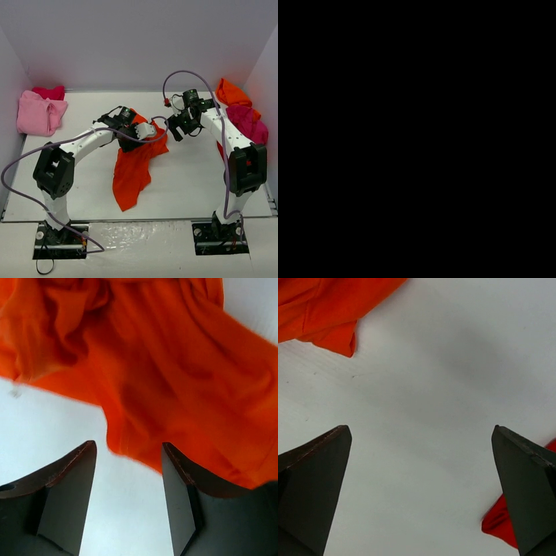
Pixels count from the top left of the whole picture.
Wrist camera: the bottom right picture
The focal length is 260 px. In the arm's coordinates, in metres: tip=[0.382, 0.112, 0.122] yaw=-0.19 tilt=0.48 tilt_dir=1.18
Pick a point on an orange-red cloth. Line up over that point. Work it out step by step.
Orange-red cloth: pixel (295, 283)
Spot straight below the gripper: (408, 370)
Gap right in the image ≈ -0.081 m
Gap up in the image ≈ 0.081 m
Image right, in the arm's axes = (cos(yaw), sin(yaw)) = (cos(-0.19), sin(-0.19)) = (0.982, -0.189)
Image up, in the arm's axes = (-sin(yaw), cos(yaw)) = (0.189, 0.982)
Move = gap right × image right + gap up × image up = -0.081 × (0.982, -0.189) + 0.081 × (0.189, 0.982) = (-0.064, 0.095) m
Target = tip + move = (0.382, 0.112) + (-0.064, 0.095) = (0.318, 0.207) m
Length of the move = √((-0.064)² + 0.095²) = 0.115 m
Lined up to begin with (within 0.02 m)? 0.115 ≥ 0.02, so no
